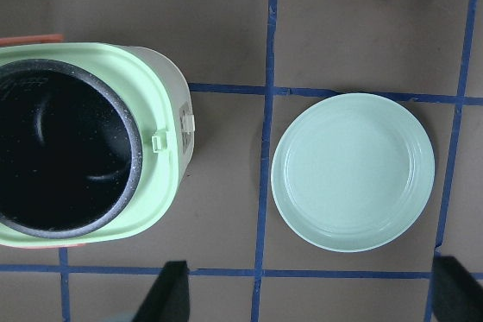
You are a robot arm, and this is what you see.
The forward distance from the fingertips along the gripper's axis to the cooker at column 165, row 99 is 0.16 meters.
To bring the fingertips to the small tab-like button at column 187, row 124, the gripper must move 0.10 meters to the left, 0.03 meters up and 0.23 meters forward.
Relative to my fingers, the cooker at column 165, row 99 is on my left.
Judging by the wrist camera, the tool tip reaches alignment with the cooker at column 165, row 99 by moving up.
